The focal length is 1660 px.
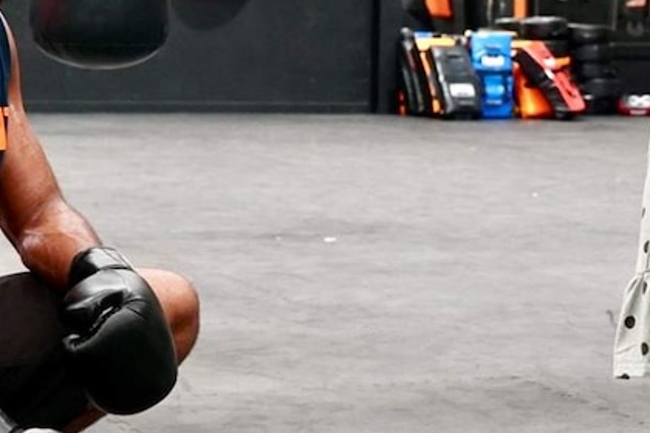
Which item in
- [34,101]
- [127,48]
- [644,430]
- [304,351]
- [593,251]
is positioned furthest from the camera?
[34,101]

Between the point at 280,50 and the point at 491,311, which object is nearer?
the point at 491,311

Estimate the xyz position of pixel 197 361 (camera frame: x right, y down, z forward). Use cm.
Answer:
(-34, 38, 440)

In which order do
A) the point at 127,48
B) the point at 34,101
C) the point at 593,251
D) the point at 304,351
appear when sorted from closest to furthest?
1. the point at 304,351
2. the point at 127,48
3. the point at 593,251
4. the point at 34,101

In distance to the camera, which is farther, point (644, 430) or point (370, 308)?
point (370, 308)

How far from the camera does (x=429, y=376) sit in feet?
14.0

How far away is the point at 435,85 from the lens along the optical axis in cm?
1349

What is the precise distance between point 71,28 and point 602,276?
204 centimetres

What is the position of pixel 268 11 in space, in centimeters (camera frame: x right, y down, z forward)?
(-47, -169, 1371)

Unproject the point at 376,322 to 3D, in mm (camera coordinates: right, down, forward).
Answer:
(156, 318, 4973)

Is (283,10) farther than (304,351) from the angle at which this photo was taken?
Yes

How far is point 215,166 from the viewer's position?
9304 millimetres

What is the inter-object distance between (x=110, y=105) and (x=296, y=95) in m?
1.63

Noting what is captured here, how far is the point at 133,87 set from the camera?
13302 millimetres

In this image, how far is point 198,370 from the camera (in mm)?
4294

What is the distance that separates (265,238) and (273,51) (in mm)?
7318

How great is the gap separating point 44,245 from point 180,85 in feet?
36.1

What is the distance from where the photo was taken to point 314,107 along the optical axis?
45.7ft

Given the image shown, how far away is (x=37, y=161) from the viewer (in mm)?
2683

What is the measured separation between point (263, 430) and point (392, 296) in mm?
1797

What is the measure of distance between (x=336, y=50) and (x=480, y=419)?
408 inches

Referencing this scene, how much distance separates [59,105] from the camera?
42.4 ft

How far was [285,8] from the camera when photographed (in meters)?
13.8
